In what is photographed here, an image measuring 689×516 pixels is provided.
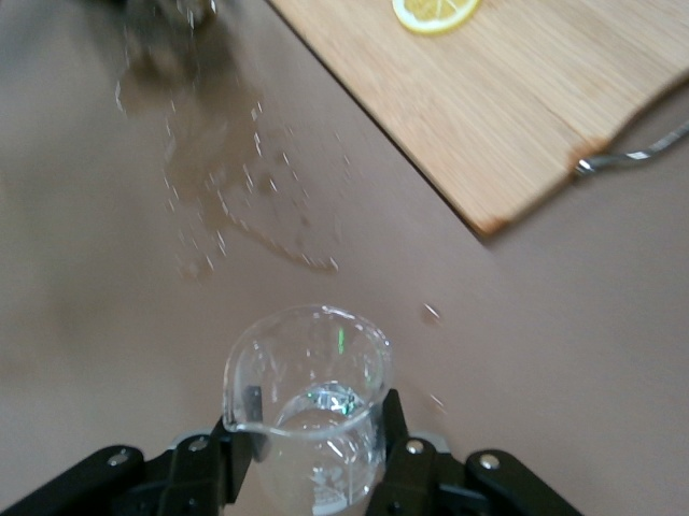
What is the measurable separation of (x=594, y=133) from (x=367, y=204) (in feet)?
0.45

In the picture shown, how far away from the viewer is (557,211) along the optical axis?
0.24 metres

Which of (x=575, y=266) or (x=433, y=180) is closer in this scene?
(x=575, y=266)

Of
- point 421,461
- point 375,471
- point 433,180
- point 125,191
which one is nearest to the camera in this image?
point 421,461

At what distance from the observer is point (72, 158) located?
1.298ft

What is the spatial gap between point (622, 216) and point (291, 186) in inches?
8.20

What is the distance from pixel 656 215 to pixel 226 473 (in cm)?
23.9

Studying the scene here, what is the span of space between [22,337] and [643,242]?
18.80 inches

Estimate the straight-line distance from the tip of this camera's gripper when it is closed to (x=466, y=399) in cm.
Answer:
10.5

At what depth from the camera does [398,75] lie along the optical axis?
0.896 ft

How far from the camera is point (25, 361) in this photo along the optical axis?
0.36 m

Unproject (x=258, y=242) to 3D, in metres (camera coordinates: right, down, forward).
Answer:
(-0.064, -0.013, 0.302)

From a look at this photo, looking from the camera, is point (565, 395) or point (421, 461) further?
point (565, 395)

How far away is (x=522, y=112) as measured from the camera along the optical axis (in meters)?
0.24

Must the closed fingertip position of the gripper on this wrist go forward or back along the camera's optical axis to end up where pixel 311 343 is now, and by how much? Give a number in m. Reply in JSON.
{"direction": "forward", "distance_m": 0.102}

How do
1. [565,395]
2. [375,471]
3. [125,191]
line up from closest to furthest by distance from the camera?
[375,471] → [565,395] → [125,191]

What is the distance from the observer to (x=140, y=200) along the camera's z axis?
0.35 m

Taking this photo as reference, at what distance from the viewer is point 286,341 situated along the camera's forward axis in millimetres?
264

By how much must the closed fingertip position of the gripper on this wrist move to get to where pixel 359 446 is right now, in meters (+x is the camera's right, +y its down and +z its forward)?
(0.016, 0.030, 0.036)

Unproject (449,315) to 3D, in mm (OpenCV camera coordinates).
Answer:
(60, 33, 245)

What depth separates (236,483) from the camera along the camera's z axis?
0.13 meters

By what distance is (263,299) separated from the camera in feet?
0.95

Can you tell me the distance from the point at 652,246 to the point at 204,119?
1.079ft

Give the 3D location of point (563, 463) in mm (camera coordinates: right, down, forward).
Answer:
(110, 104, 210)

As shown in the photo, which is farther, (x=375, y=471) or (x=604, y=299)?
(x=604, y=299)

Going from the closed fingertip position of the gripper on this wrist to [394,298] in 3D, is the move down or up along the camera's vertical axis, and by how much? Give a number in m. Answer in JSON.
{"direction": "up", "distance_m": 0.036}

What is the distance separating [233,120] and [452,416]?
0.27 m
